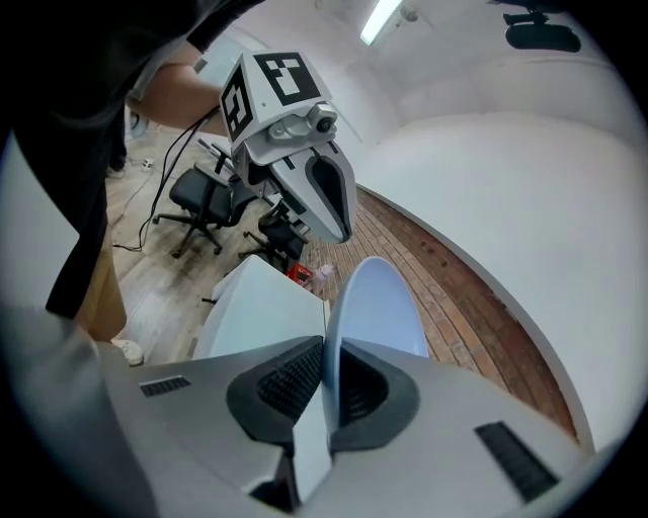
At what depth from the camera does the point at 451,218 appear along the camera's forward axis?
2.092ft

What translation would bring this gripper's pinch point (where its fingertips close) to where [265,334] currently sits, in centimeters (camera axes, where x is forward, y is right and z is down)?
(35.1, -18.9, 19.0)

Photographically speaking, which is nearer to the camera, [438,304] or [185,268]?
[438,304]

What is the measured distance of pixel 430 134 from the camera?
137.8 centimetres

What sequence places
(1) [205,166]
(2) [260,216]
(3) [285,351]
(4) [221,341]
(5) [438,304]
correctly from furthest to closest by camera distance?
(2) [260,216], (1) [205,166], (5) [438,304], (4) [221,341], (3) [285,351]

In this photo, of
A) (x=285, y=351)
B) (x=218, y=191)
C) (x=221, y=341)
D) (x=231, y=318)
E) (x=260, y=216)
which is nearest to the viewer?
(x=285, y=351)

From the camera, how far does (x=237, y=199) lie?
1134mm

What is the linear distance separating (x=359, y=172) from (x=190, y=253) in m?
2.416

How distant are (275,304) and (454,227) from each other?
878mm

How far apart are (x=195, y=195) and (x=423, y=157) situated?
6.614ft

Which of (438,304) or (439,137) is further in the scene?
(439,137)

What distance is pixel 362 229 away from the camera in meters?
1.423

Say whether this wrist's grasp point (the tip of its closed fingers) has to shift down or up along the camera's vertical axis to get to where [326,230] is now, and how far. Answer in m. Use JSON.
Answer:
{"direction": "up", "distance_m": 0.084}

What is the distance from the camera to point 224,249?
1543 millimetres

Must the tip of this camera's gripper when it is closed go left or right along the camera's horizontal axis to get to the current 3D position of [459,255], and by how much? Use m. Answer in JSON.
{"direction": "right", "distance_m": 0.639}

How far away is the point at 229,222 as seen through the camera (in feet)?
3.919

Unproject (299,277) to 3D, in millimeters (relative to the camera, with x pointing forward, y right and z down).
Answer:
(1300, -224, 148)

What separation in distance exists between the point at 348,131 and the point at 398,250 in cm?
294.4

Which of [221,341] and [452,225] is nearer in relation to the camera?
[221,341]

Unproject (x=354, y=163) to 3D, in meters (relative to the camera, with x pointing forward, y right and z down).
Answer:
(2.810, 0.605, -1.996)

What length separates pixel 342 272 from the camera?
1236 mm

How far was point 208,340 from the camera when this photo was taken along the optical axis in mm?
368

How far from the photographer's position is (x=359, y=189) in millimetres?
2142

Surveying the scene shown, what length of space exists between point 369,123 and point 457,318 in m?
3.568

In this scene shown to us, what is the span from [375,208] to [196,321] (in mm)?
1874

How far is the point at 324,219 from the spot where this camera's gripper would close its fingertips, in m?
0.103

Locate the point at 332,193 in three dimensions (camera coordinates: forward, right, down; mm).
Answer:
(166, 8, -76)
